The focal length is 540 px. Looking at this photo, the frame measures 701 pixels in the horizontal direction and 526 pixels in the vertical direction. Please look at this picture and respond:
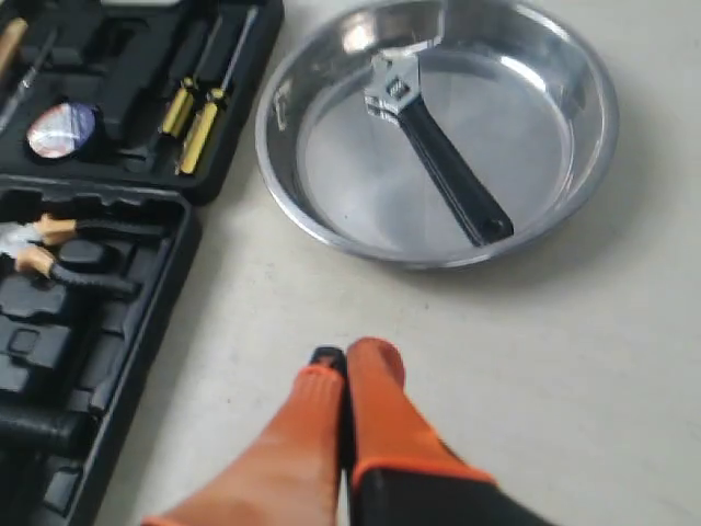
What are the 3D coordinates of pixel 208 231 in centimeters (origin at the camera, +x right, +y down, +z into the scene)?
(-9.6, -0.6, 37.1)

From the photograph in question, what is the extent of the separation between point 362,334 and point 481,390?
0.07 meters

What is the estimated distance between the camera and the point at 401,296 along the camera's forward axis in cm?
32.8

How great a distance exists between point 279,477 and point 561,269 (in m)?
0.29

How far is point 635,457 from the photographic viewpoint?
0.882 feet

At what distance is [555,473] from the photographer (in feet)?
0.89

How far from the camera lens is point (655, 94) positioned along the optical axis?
369 millimetres

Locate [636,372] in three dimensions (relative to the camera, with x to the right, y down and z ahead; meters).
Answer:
(0.152, 0.069, 0.288)

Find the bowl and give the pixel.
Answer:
(330, 219)

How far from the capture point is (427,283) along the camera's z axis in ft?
1.08

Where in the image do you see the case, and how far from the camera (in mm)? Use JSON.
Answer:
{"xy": [66, 363], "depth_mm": 321}

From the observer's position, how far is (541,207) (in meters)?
0.34

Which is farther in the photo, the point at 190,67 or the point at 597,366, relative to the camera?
the point at 190,67

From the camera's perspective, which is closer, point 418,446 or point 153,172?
point 418,446

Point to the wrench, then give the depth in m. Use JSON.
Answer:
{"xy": [438, 153], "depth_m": 0.362}

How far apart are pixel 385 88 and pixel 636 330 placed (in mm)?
230

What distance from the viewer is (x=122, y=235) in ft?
1.19

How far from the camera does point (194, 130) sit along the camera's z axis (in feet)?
1.26

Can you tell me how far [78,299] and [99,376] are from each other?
0.05 metres
